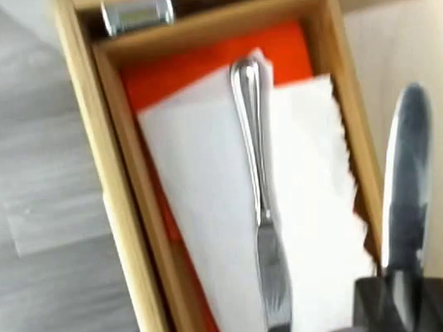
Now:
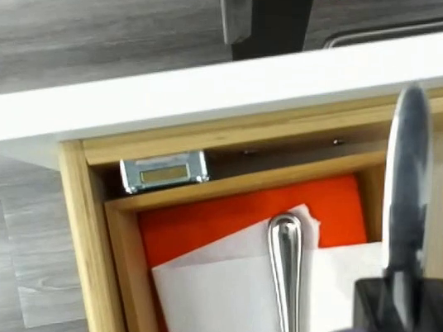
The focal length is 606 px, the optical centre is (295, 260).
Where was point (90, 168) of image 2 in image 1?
[77, 13]
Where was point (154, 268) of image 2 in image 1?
[139, 114]
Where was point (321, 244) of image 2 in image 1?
[276, 84]
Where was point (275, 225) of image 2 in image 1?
[236, 70]
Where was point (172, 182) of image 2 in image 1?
[145, 22]
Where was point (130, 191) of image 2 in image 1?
[112, 33]
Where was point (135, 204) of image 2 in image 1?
[117, 46]
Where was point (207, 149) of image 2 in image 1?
out of view
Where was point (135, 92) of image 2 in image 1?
out of view
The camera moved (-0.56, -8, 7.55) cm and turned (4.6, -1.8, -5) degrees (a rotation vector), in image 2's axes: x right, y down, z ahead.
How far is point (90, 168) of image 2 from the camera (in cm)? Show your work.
Same point in image 1: (77, 13)
Lens distortion: small
Corrected for the turn = (77, 13) rotated by (-4.6, 1.8, 5) degrees = (124, 54)
Parallax in y = 54 - 168 = -114 px
Pixels from centre = 54 - 260 = -206 px
Depth = (focal length · move down - pixels from centre · move ahead) / parallax = (606 · (-8) - (-206) · 7.55) / (-114) = (-4848 - (-1555.3)) / (-114) = -3292.7 / (-114) = 28.9 cm
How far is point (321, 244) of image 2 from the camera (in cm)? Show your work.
Same point in image 1: (276, 84)
Lens distortion: small
Corrected for the turn = (276, 84) rotated by (-4.6, 1.8, 5) degrees = (308, 135)
Parallax in y = 135 - 244 = -109 px
Pixels from centre = 135 - 260 = -125 px
Depth = (focal length · move down - pixels from centre · move ahead) / parallax = (606 · (-8) - (-125) · 7.55) / (-109) = (-4848 - (-943.75)) / (-109) = -3904.25 / (-109) = 35.8 cm
